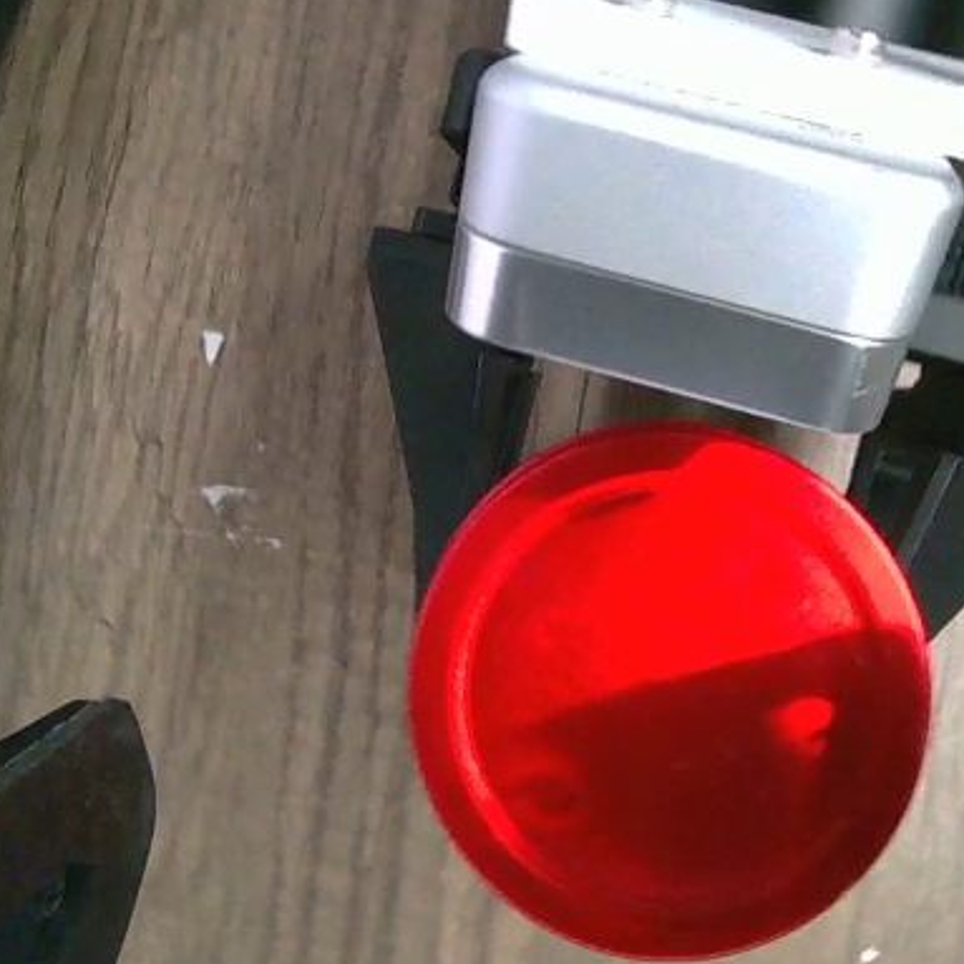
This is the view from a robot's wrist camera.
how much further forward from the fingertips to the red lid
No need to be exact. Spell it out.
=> Twenty-two millimetres
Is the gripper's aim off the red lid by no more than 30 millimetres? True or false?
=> True
